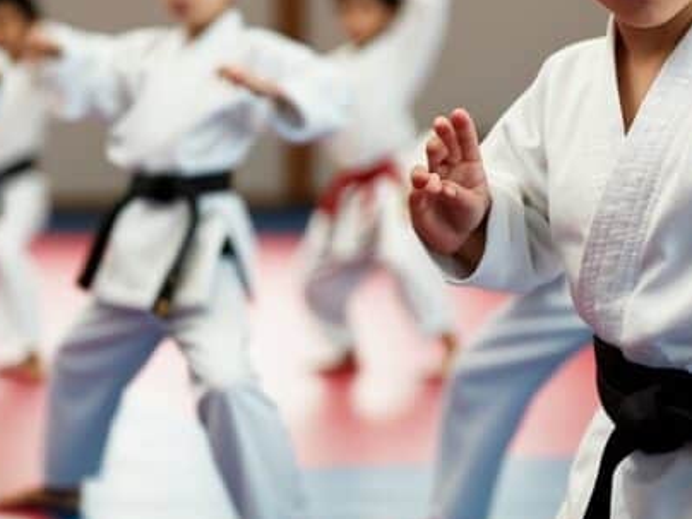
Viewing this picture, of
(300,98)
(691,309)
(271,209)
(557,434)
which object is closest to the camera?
(691,309)

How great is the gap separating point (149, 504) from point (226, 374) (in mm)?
921

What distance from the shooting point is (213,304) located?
13.8 feet

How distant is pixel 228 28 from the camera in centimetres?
440

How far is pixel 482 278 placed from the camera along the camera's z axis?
88.8 inches

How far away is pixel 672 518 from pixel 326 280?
490 cm

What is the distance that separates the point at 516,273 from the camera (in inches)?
89.6

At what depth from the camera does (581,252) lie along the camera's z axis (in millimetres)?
2160

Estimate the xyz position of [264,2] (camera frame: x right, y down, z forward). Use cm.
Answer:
(-55, -173, 1294)

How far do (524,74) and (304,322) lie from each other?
5478 mm

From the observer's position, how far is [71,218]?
41.4 feet

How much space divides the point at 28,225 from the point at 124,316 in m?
2.96

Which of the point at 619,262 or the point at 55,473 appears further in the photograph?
the point at 55,473

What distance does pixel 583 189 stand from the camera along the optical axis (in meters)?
2.17

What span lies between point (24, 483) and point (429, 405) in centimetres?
170

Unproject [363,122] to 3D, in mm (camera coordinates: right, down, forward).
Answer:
(68, -518, 7235)

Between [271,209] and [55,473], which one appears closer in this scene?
[55,473]

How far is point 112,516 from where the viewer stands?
4.73 meters

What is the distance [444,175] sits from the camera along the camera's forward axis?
218 centimetres

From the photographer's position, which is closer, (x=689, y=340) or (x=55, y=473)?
(x=689, y=340)

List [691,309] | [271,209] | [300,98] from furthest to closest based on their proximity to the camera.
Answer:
[271,209], [300,98], [691,309]

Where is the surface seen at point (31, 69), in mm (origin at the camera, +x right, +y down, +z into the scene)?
(-1157, -702, 7115)

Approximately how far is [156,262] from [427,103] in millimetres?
9016
